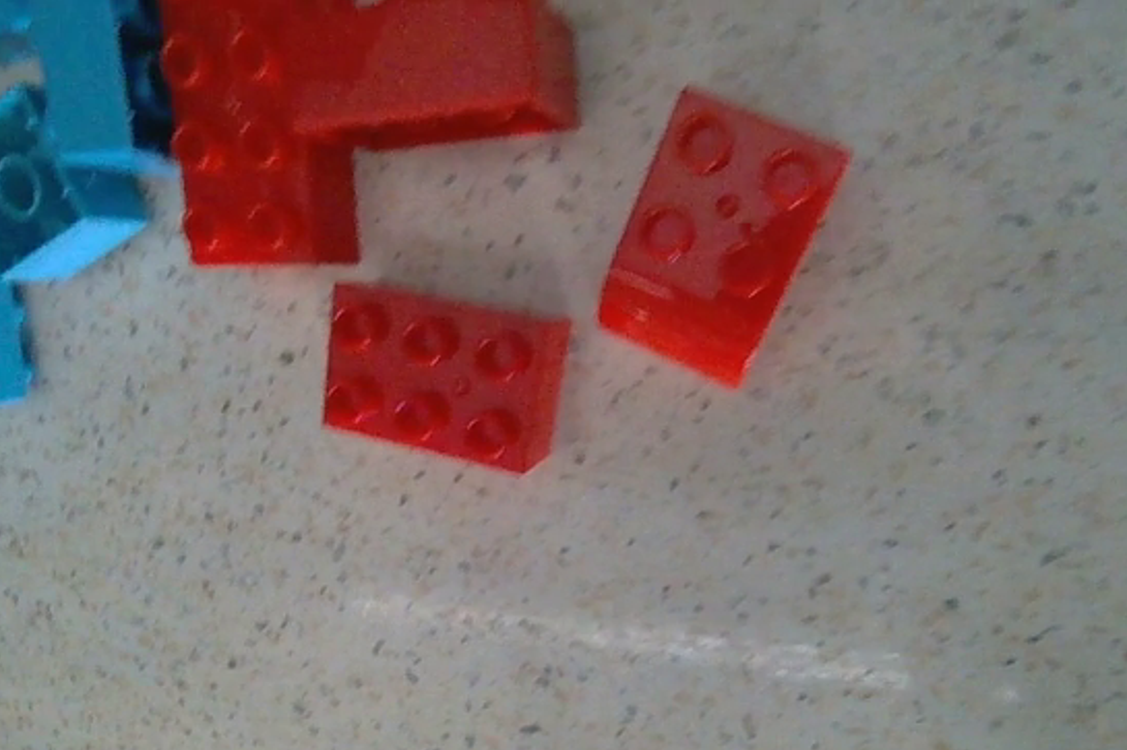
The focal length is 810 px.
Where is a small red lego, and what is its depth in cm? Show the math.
Pixel: (416, 69)
Edge pixels: (301, 75), (574, 60)
Size in pixels = √((574 − 301)² + (75 − 60)²) = 273 px
Actual size ≈ 5.1 cm
Distance from the camera = focal length × actual size / size in pixels = 810 × 5.1 / 273 = 15.1 cm
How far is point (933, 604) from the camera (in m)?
0.17
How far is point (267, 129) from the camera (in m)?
0.16
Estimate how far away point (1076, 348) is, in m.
0.15
